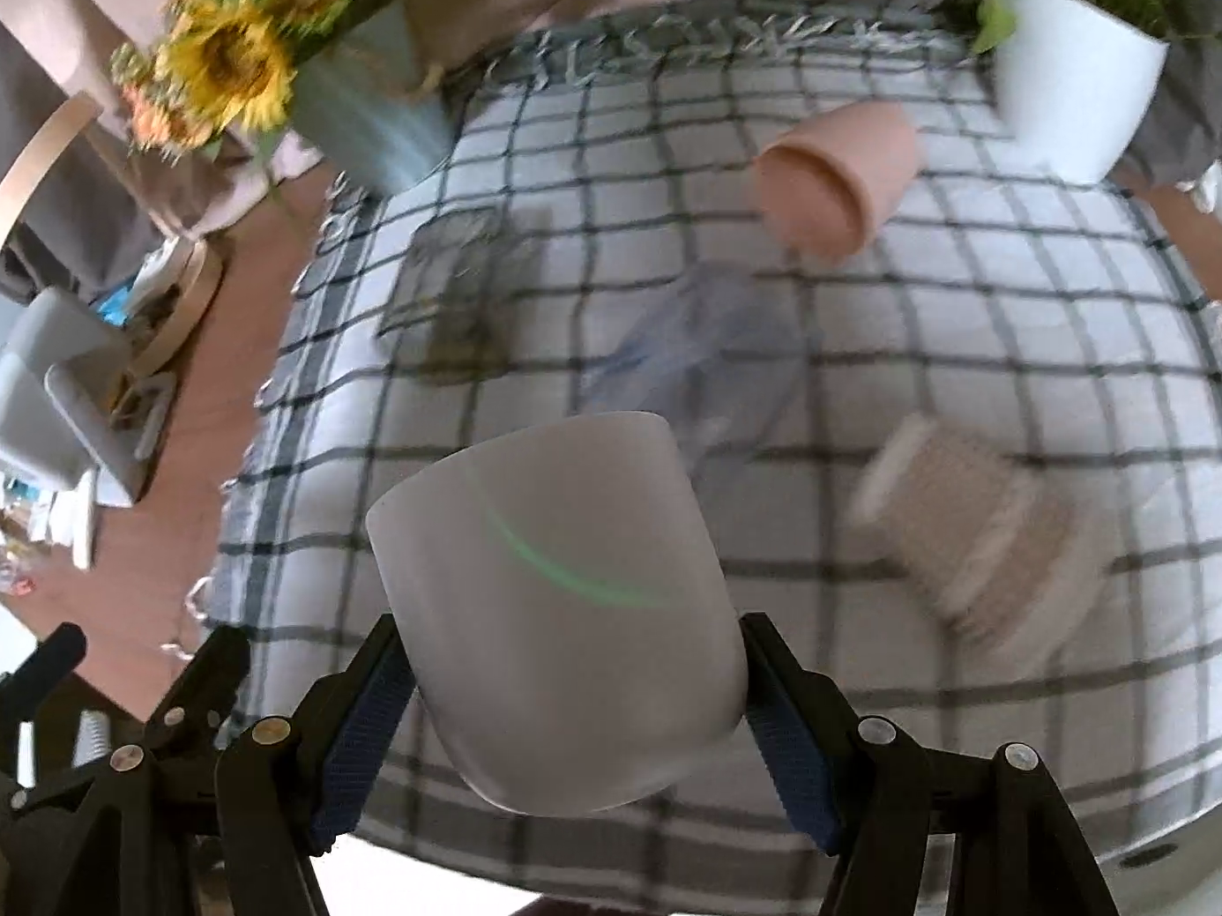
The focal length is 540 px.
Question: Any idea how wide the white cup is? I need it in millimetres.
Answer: 60 mm

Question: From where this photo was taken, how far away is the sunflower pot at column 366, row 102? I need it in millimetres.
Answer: 309 mm

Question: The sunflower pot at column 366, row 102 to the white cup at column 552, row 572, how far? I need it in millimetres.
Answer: 398 mm

